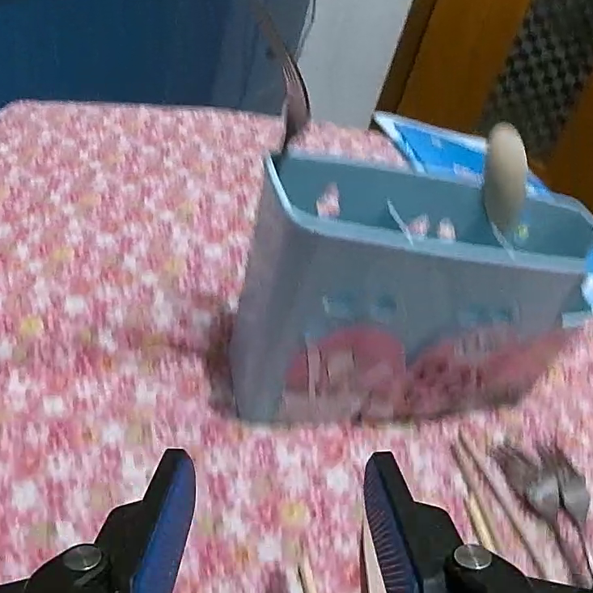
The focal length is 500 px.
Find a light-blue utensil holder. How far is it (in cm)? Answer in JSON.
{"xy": [362, 319], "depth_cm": 19.4}
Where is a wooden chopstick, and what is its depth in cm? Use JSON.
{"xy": [303, 563], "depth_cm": 19.3}
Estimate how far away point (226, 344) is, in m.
0.268
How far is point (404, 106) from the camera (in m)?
1.295
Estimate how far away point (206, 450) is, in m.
0.219
